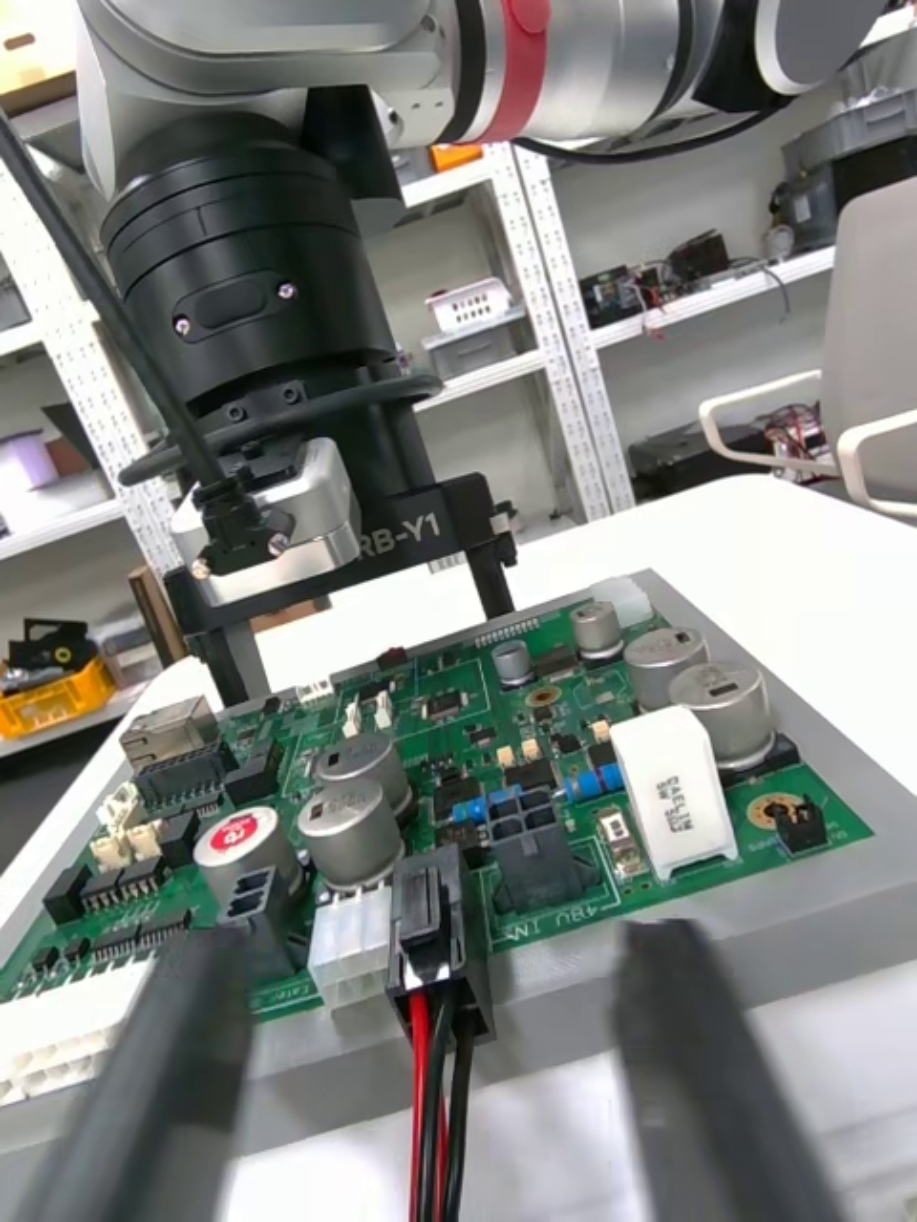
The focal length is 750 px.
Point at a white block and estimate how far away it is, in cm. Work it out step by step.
Position in the image: (669, 783)
Edges: (652, 712), (697, 864)
Apparent span = sqrt((697 - 652)^2 + (864 - 712)^2) = 159 px
Physical span ≈ 2.8 cm
Distance from the camera = focal length * physical span / apparent span = 750 * 2.8 / 159 = 13.2 cm
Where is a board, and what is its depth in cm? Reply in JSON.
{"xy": [574, 764], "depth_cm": 17.7}
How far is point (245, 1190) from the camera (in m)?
0.133
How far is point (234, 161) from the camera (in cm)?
25.2
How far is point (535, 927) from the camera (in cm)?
13.2
